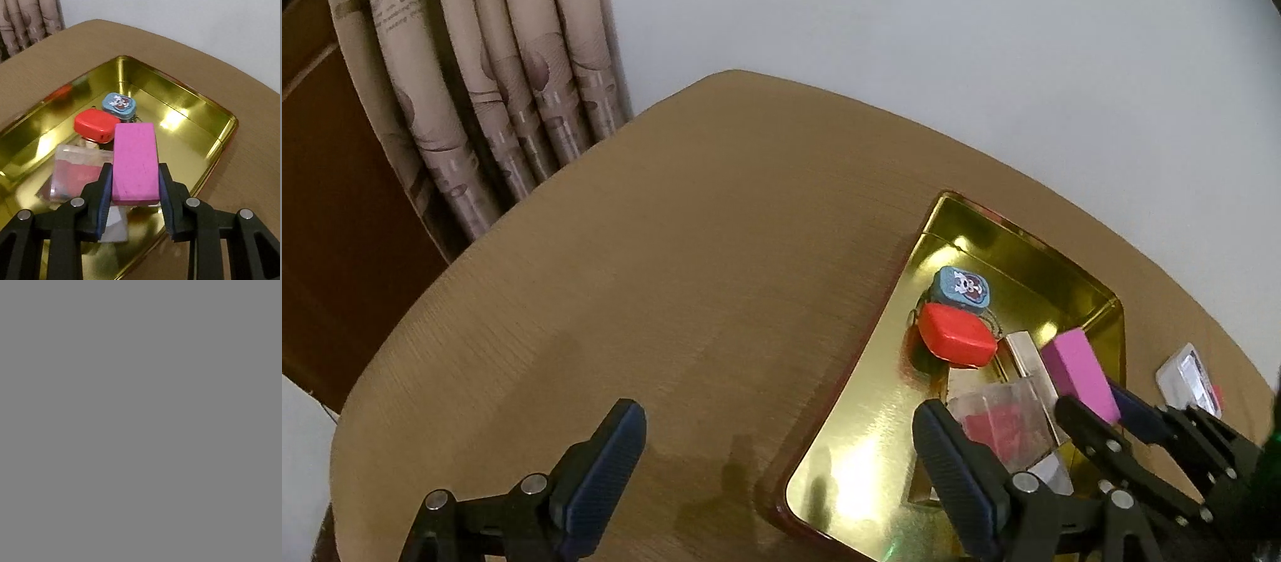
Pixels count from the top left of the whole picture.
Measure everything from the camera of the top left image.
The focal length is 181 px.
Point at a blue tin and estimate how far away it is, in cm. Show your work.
Position in the image: (119, 105)
Edges: (103, 99), (135, 113)
Apparent size = √((135 - 103)² + (113 - 99)²) = 35 px
True size ≈ 4.4 cm
Distance = focal length · true size / apparent size = 181 · 4.4 / 35 = 22.8 cm
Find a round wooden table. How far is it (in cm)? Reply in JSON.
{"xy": [269, 122], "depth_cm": 23.3}
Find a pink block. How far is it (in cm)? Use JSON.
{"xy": [135, 160], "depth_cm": 11.9}
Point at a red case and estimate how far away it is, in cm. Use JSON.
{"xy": [95, 125], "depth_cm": 19.5}
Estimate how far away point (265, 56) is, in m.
0.25
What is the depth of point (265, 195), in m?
0.16
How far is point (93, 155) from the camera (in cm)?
17.4
